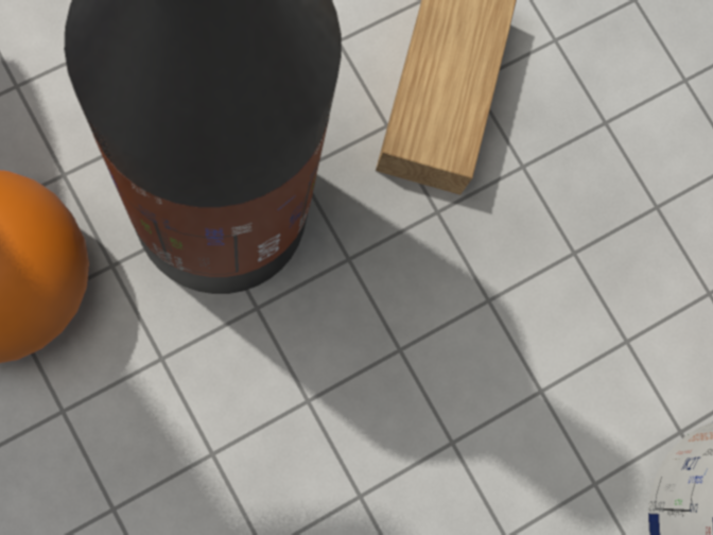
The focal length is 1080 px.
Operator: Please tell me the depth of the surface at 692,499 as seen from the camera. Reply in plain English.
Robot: It's about 42.2 centimetres away.
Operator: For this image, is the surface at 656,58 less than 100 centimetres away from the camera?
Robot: yes
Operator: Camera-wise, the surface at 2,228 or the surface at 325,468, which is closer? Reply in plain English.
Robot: Should be the surface at 2,228.
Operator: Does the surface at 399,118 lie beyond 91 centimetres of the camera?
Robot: no
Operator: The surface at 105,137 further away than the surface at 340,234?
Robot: no
